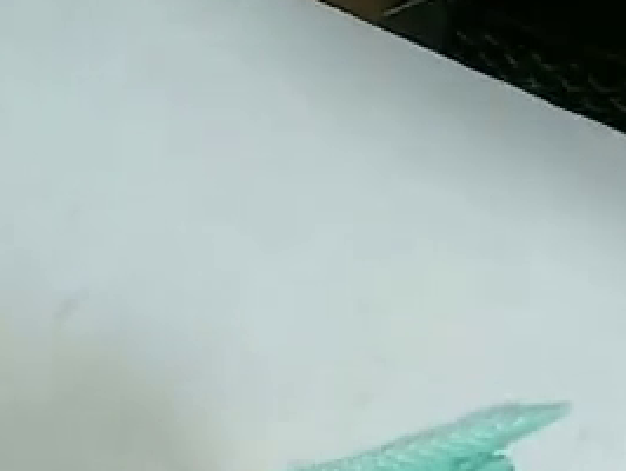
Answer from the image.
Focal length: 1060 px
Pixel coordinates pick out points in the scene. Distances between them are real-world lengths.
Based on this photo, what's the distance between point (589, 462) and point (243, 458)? 12 cm
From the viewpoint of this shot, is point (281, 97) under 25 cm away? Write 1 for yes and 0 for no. 0
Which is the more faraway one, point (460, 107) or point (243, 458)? Point (460, 107)
